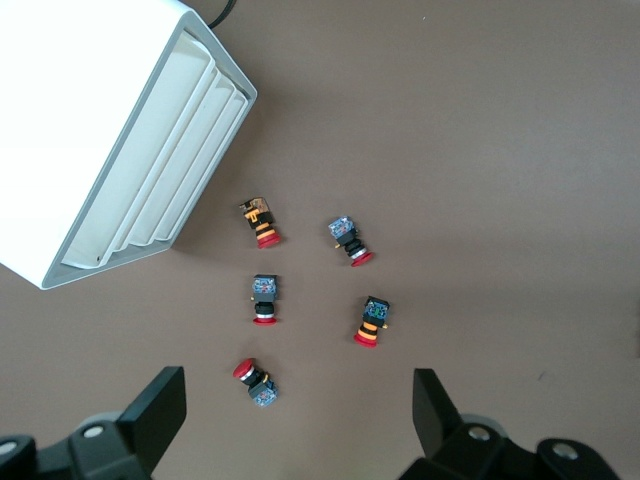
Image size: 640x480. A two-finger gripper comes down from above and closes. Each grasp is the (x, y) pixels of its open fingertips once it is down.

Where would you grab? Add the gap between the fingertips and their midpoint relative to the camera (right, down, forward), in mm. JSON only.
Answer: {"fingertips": [[336, 249], [363, 233]], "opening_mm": 50, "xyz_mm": [42, -4, 616]}

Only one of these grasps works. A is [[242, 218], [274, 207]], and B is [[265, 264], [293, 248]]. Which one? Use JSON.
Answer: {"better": "A", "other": "misses"}

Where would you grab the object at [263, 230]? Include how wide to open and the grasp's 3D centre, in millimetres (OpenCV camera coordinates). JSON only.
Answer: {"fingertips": [[248, 228], [276, 215]], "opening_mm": 51, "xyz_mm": [-96, -35, 613]}

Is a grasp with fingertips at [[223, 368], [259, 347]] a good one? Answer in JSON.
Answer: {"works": false, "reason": "slips"}

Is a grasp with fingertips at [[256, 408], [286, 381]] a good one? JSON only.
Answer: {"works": true}

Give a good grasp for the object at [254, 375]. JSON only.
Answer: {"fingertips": [[240, 390], [275, 367]]}

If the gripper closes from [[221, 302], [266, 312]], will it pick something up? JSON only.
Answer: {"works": false, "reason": "finger_hits_object"}

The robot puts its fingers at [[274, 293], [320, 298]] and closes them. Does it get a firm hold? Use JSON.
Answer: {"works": false, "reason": "finger_hits_object"}

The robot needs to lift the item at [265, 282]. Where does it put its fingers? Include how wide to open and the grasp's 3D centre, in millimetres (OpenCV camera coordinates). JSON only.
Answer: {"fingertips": [[250, 297], [281, 299]], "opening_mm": 51, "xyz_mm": [-93, 88, 631]}

